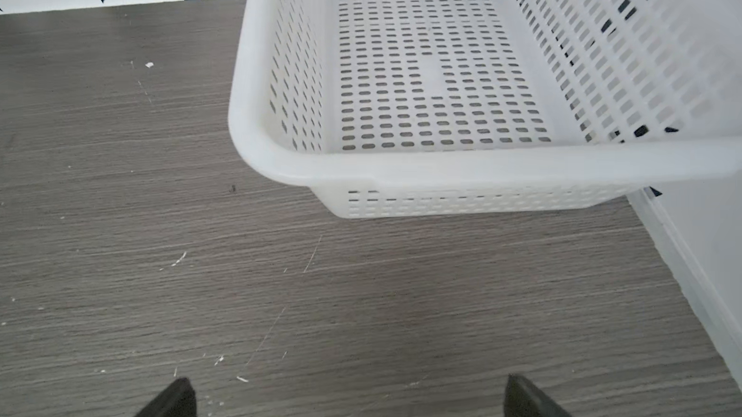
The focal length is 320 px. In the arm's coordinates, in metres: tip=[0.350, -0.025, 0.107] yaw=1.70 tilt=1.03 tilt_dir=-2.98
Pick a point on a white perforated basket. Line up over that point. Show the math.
White perforated basket: at (471, 67)
Spot straight below the gripper: (358, 407)
Offset right in the picture ≈ 0.110 m
Offset up in the picture ≈ 0.254 m
Picture right, in the arm's axes = (cos(yaw), sin(yaw)) = (cos(1.70), sin(1.70)) = (-0.129, 0.992)
Picture up, in the arm's axes = (-sin(yaw), cos(yaw)) = (-0.992, -0.129)
Move = offset right × picture right + offset up × picture up = 0.110 × (-0.129, 0.992) + 0.254 × (-0.992, -0.129) = (-0.266, 0.076) m
New position = tip + move = (0.350, -0.025) + (-0.266, 0.076) = (0.084, 0.051) m
Distance to move = √((-0.266)² + 0.076²) = 0.277 m
Lined up before the move (within 0.02 m)? 0.277 ≥ 0.02, so no
